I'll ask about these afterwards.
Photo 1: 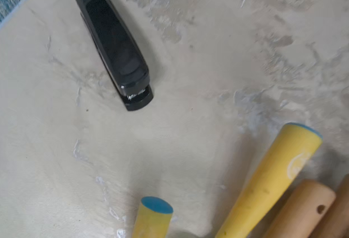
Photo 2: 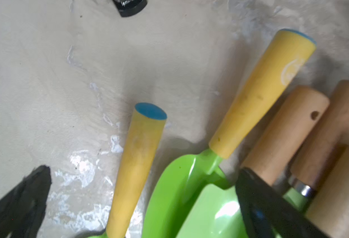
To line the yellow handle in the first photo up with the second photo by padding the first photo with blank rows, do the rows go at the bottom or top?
bottom
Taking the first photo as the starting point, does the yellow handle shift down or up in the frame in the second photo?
up
